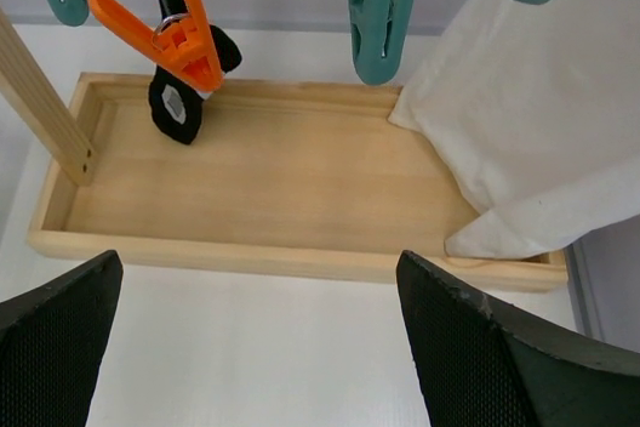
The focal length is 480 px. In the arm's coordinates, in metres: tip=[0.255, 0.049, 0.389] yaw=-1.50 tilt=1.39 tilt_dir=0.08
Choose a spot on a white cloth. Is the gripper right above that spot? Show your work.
White cloth: at (533, 98)
Going straight down, the gripper lands at: (277, 399)
Gap right in the picture ≈ 0.240 m
Gap up in the picture ≈ 0.235 m
Picture right, in the arm's axes = (cos(yaw), sin(yaw)) = (cos(-1.50), sin(-1.50)) = (0.071, -0.997)
Picture up, in the arm's axes = (-sin(yaw), cos(yaw)) = (0.997, 0.071)
Move = gap right × picture right + gap up × picture up = 0.240 × (0.071, -0.997) + 0.235 × (0.997, 0.071) = (0.251, -0.223) m
Goal = tip + move = (0.255, 0.049) + (0.251, -0.223) = (0.506, -0.174) m
Distance to move = √(0.251² + (-0.223)²) = 0.336 m
Lined up (within 0.02 m)? 0.336 ≥ 0.02, so no
